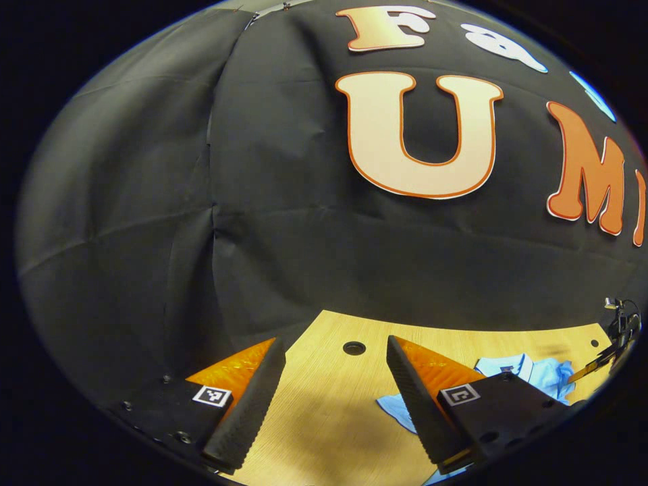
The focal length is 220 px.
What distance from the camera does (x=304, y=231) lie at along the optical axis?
524 millimetres

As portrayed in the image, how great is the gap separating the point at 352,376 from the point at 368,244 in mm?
342

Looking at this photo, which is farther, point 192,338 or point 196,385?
point 192,338

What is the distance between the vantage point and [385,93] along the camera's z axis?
1.080 ft

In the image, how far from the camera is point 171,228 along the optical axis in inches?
14.72

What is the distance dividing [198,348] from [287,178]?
0.55 meters

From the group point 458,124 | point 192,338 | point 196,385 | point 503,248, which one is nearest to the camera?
point 196,385

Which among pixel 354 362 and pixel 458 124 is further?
pixel 354 362

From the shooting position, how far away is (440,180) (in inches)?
14.47

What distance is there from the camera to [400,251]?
0.47 m

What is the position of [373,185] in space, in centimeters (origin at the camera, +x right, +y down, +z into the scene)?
(10.4, -14.0, 43.6)

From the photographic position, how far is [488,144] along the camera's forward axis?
0.940ft

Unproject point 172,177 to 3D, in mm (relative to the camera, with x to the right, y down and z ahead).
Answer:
(-320, -158, 353)

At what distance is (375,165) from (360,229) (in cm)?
17.1

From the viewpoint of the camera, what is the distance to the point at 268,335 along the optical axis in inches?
21.72

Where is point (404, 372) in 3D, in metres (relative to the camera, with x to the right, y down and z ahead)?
(0.044, 0.082, 0.094)

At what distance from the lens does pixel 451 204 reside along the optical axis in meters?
0.38

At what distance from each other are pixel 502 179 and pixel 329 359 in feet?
1.91

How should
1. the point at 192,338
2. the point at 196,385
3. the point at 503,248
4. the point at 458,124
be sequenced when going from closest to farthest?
1. the point at 196,385
2. the point at 458,124
3. the point at 503,248
4. the point at 192,338

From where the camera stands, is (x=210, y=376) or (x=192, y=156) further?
(x=192, y=156)

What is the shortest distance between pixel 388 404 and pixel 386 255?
1.223 ft

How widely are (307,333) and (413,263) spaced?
33.6 centimetres

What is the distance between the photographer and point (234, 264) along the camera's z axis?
1.660 feet
